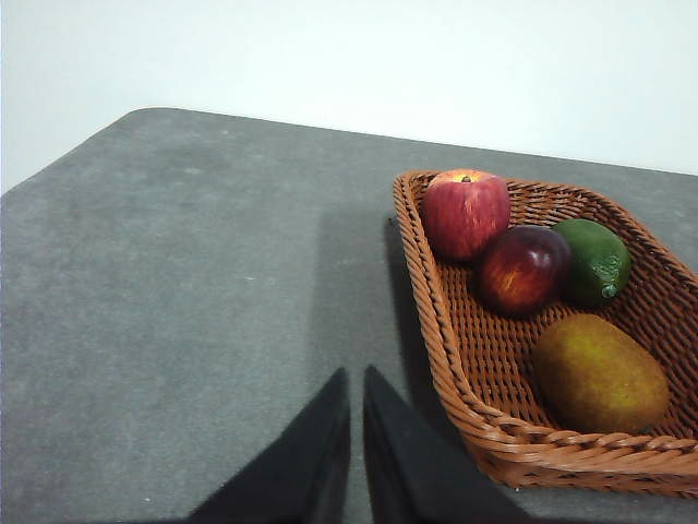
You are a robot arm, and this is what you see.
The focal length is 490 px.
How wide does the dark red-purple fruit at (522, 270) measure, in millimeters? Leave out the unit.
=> 67
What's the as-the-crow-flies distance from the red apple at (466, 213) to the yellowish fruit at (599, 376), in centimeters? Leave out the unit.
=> 15.7
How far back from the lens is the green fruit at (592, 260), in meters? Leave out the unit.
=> 0.347
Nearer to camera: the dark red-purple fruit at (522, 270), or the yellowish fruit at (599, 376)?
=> yellowish fruit
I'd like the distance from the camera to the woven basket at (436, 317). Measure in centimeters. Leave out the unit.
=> 25.5
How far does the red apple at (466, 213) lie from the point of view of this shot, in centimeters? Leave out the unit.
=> 36.8
